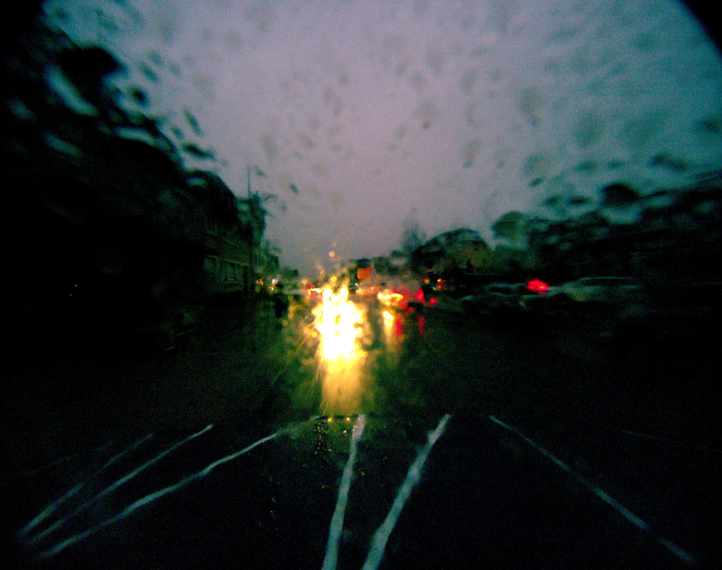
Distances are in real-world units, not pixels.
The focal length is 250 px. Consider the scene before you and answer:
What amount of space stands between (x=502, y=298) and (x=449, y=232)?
42.3 metres

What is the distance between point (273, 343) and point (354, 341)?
237 cm

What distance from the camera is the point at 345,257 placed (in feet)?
126

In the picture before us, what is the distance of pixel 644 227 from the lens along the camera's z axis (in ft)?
80.8

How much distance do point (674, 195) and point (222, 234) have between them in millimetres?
41002

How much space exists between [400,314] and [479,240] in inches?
1580

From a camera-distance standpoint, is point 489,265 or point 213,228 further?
point 489,265

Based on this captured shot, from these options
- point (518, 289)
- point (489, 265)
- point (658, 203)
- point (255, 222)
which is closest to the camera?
point (255, 222)

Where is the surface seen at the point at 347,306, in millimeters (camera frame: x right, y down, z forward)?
(-1213, 1511, 20532)

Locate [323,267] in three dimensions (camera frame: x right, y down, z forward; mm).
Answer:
(-11435, -6084, 73803)

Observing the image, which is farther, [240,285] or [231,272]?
[240,285]

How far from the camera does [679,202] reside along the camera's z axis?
77.6 feet

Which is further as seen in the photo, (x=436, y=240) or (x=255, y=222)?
(x=436, y=240)

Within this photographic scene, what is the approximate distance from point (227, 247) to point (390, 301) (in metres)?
12.6

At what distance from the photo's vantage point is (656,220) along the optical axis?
24.3 m

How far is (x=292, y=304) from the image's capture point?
17.2m

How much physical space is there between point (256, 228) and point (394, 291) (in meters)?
9.75

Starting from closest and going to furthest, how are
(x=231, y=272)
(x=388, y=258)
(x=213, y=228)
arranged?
(x=213, y=228)
(x=231, y=272)
(x=388, y=258)

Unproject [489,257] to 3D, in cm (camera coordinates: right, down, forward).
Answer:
(2382, -567, 4754)

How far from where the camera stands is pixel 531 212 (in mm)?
8789

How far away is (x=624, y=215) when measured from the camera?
28.0 metres

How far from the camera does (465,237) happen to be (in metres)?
45.2

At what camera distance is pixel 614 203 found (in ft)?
101
